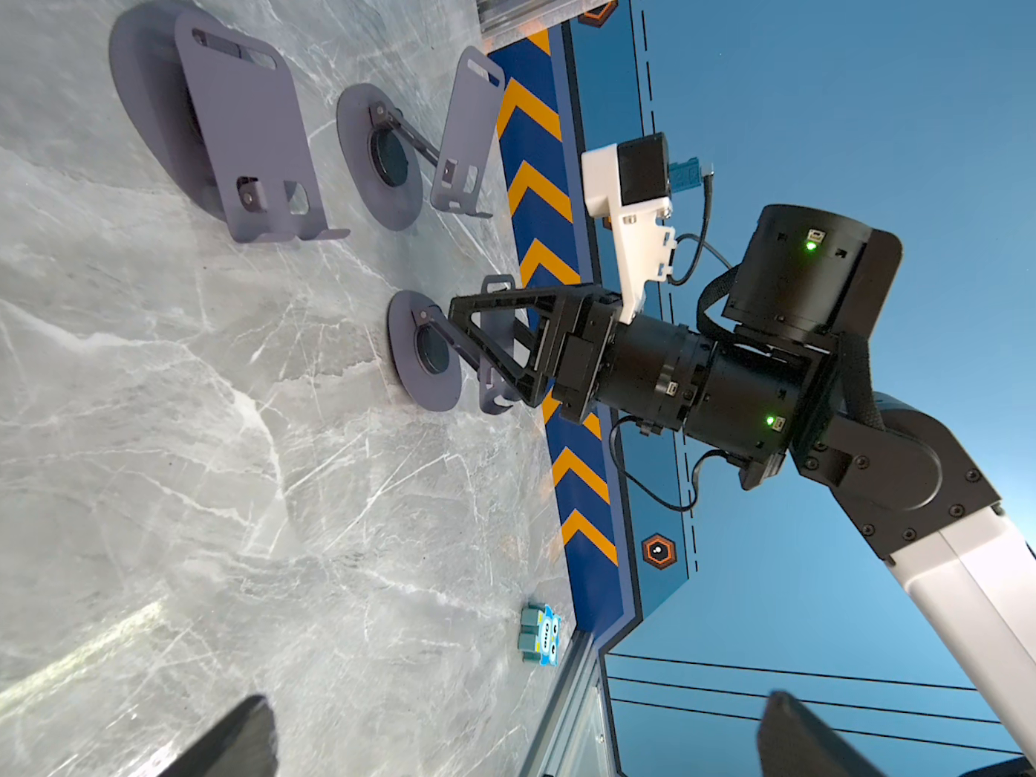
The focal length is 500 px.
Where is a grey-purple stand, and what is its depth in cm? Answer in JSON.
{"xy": [203, 82], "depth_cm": 20.1}
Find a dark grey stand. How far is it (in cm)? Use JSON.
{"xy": [425, 339], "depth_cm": 36.5}
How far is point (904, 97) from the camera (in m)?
0.447
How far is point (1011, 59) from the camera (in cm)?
41.7
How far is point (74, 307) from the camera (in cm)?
17.2
